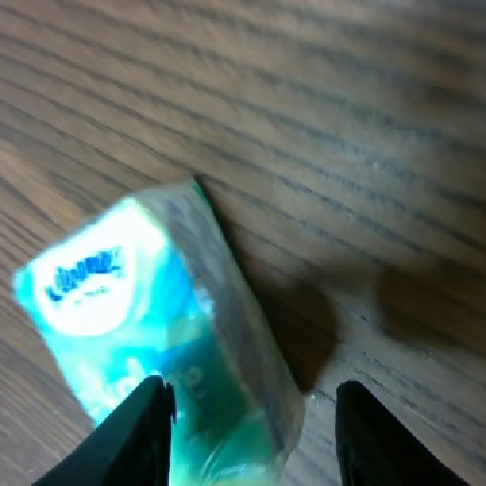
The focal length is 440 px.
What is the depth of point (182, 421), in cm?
9.8
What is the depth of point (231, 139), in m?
0.112
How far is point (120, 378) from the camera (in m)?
0.103
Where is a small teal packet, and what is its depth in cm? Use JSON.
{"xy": [135, 296], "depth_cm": 9.8}
